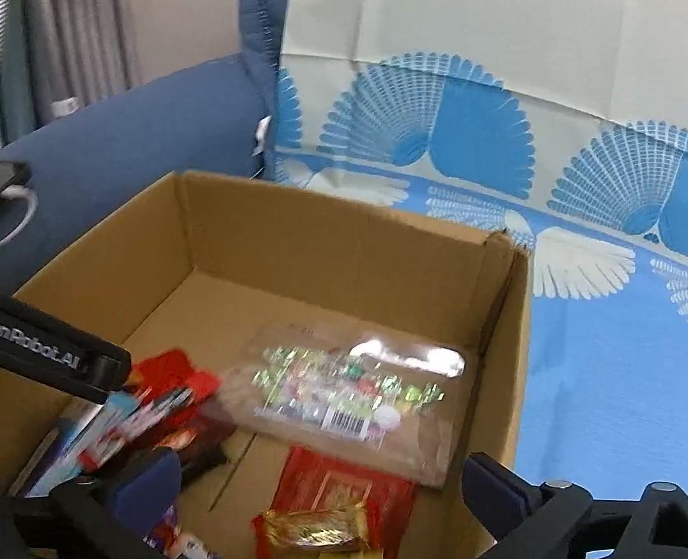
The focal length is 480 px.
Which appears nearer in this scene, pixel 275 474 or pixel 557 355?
pixel 275 474

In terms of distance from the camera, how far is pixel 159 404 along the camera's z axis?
0.890 feet

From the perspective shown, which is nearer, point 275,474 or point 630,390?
point 275,474

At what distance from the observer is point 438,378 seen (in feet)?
1.06

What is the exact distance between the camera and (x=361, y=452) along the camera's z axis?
27.1 cm

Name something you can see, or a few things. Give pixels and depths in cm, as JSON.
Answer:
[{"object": "red packet", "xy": [327, 484], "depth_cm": 25.6}, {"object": "cloth", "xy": [646, 394], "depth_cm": 35.0}, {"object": "gold wrapper", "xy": [320, 526], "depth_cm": 23.3}]

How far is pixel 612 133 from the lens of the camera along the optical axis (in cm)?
47.7

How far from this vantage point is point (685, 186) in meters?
0.46

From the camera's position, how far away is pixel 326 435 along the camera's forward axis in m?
0.28

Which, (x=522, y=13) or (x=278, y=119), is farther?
(x=278, y=119)

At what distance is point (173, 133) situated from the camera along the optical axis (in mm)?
459

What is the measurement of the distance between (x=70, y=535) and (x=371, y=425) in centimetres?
22.9

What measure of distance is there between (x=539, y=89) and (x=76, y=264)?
50.0cm

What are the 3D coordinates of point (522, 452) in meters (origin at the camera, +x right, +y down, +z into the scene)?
(0.131, 0.122, 0.314)

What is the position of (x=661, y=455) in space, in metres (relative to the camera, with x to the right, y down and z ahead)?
(0.257, 0.130, 0.302)

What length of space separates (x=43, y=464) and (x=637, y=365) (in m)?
0.48

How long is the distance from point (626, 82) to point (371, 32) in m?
0.30

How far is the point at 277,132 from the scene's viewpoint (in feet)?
1.98
